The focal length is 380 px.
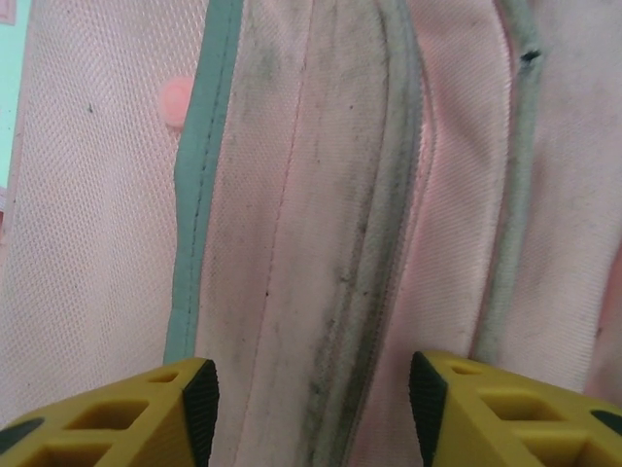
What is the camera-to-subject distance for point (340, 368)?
9.2 cm

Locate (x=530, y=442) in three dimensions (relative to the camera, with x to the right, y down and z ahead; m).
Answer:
(0.034, 0.032, 0.057)

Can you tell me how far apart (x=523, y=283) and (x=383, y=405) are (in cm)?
4.8

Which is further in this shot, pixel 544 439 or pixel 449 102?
pixel 449 102

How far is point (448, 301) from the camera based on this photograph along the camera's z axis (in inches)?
3.61

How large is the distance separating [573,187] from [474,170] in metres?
0.032

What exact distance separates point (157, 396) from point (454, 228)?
73 millimetres

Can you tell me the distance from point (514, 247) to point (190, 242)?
83 millimetres

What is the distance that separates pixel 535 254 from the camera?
3.85 inches

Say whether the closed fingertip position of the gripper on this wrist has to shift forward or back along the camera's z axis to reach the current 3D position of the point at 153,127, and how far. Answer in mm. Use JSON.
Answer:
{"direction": "forward", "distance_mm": 22}

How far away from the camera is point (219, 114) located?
0.101 meters

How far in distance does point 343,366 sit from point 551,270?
6.0 centimetres

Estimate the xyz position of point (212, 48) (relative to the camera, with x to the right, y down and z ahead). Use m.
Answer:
(-0.025, -0.049, 0.100)

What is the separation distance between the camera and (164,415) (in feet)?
0.209

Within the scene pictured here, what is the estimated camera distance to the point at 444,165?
9.0 centimetres

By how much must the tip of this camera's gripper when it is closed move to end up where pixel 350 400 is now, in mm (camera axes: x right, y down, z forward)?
(9, 7, 1)

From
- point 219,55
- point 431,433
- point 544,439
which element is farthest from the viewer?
point 219,55

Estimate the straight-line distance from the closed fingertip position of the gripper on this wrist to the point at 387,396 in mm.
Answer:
20

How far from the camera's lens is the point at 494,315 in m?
0.090

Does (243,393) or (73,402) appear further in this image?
(243,393)

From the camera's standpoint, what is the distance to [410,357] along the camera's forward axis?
96 millimetres

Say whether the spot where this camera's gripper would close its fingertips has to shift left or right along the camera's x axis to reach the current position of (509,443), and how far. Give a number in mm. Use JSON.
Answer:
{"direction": "right", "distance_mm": 27}

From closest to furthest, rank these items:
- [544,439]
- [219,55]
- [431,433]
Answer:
[544,439]
[431,433]
[219,55]

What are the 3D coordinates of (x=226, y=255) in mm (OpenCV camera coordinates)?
(-23, 6, 107)

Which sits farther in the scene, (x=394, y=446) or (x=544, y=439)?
(x=394, y=446)

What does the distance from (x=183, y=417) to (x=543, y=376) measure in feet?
0.293

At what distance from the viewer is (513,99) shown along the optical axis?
86 mm
